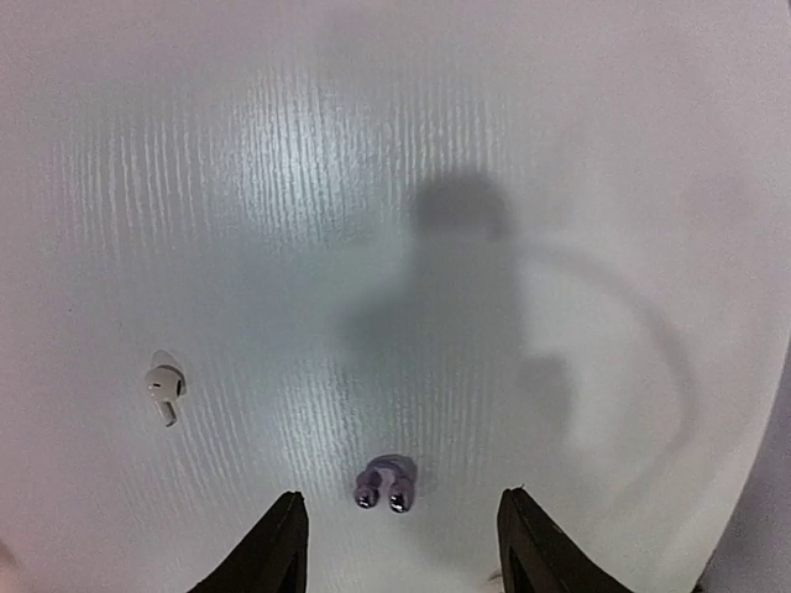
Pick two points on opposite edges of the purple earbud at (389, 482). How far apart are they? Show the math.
Physical span ≈ 2.7 cm
Edge pixels: (357, 478), (413, 485)
Apparent span = √((413 − 357)² + (485 − 478)²) = 56 px
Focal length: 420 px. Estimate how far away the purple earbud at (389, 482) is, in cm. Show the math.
Distance = focal length × physical span ÷ apparent span = 420 × 2.7 ÷ 56 = 20.2 cm
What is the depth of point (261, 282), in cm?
17.0
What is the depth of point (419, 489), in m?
0.20
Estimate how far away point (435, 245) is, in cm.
17.2
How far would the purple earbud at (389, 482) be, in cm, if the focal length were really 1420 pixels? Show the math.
Distance = focal length × physical span ÷ apparent span = 1420 × 2.7 ÷ 56 = 68.5 cm
